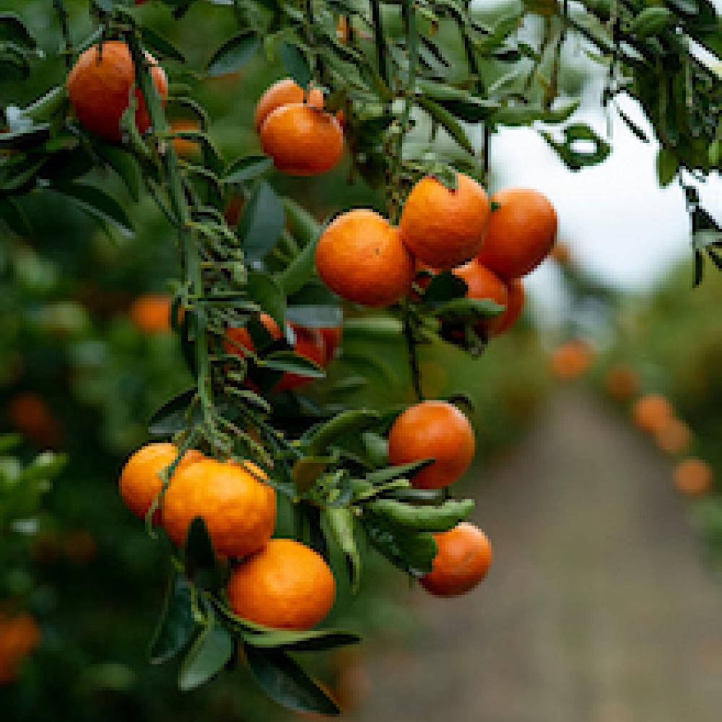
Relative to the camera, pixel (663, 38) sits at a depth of 0.860 meters.
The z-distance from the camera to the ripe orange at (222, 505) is 0.770 meters.
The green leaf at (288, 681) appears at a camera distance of 0.771 meters.
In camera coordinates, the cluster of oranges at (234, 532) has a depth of 0.785 meters.
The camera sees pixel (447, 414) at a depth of 0.909 meters.
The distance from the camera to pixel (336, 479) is 0.803 meters.
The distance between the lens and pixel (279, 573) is 0.791 meters.
